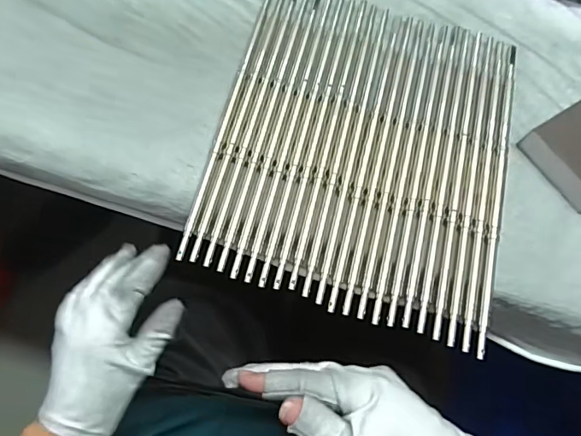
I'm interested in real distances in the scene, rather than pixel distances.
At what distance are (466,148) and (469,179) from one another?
1.08 inches

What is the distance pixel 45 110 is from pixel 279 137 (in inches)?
7.17

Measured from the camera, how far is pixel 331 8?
1.403 ft

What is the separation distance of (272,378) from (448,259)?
0.498 feet

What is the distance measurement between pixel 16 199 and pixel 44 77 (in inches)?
23.17

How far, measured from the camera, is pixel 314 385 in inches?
11.50

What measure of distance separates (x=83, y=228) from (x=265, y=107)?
0.729 metres

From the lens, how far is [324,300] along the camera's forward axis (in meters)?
0.332

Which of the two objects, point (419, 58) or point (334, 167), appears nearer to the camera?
point (334, 167)

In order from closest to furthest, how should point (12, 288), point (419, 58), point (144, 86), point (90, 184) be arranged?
point (90, 184) → point (144, 86) → point (419, 58) → point (12, 288)

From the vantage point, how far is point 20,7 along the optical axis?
38.1cm

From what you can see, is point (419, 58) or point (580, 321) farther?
point (419, 58)

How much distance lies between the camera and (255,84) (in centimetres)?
38.3

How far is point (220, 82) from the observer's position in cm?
38.1

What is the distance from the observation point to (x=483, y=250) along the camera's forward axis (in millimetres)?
364

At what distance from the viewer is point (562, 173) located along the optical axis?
1.252ft

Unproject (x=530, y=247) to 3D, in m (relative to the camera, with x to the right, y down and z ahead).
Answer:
(0.169, 0.020, 0.371)

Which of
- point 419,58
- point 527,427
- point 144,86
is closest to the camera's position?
point 144,86

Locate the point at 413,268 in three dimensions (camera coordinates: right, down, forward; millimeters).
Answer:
(83, 34, 350)

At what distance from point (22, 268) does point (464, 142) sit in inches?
33.43

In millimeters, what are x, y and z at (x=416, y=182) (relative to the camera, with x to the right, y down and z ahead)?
(91, -27, 374)

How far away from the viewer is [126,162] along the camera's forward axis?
1.146 feet

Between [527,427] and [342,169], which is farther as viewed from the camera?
[527,427]
